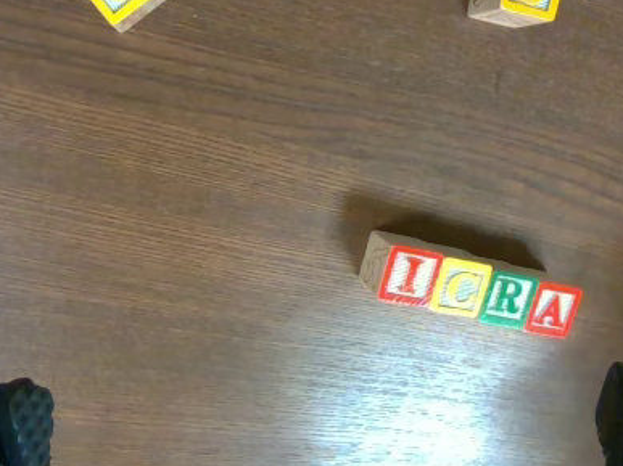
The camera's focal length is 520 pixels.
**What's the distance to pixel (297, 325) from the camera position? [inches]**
That's 11.5 in.

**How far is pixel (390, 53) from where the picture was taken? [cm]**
I'd estimate 26.8 cm.

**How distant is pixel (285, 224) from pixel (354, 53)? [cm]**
About 9.4 cm.

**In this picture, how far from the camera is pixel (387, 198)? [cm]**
Somewhere near 28.6 cm.

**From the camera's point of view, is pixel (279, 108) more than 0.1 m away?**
Yes

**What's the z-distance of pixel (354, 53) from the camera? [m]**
I'd say 0.263 m.

